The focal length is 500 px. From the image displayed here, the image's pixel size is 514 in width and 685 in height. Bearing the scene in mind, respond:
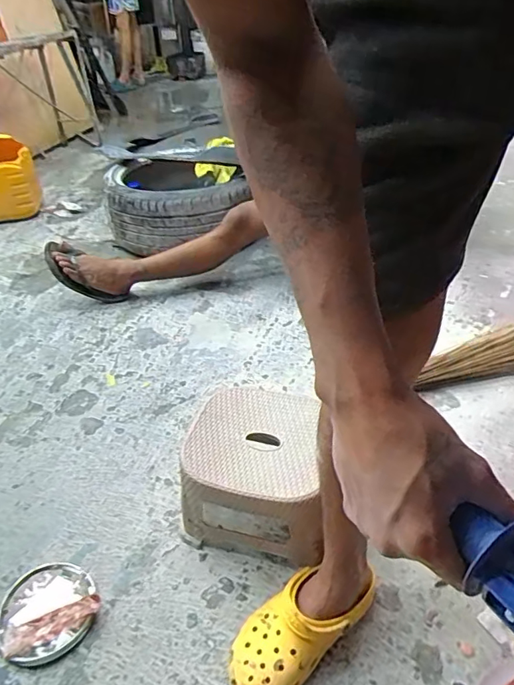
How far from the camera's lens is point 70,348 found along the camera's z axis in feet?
4.223

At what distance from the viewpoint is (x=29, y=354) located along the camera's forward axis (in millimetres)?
1270

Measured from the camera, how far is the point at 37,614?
76.9 cm

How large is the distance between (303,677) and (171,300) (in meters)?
1.038

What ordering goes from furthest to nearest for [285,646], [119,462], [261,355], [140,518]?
[261,355], [119,462], [140,518], [285,646]

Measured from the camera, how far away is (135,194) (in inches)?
64.76

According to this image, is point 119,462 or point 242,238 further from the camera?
point 242,238

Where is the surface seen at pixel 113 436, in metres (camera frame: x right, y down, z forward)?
(-0.304, 0.199, 1.065)

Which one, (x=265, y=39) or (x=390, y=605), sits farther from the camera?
(x=390, y=605)

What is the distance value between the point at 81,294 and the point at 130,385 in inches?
16.48

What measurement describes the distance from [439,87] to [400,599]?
2.378 ft

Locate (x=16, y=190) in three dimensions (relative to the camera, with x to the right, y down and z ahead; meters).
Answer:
(-0.878, -0.556, 1.834)

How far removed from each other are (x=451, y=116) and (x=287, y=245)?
215mm

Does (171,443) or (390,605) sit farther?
(171,443)

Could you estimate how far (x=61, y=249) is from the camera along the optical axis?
139.4 centimetres

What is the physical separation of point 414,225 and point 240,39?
0.228 meters

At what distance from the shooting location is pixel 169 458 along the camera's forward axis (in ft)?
3.346

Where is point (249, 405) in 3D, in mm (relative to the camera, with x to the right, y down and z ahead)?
(-14, 113, 903)

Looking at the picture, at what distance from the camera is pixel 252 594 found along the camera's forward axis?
0.806m

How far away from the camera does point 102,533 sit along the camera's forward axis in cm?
89.0

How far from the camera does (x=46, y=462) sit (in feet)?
3.310

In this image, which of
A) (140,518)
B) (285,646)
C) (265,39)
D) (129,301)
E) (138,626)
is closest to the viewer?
(265,39)

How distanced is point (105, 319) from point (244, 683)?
100.5cm
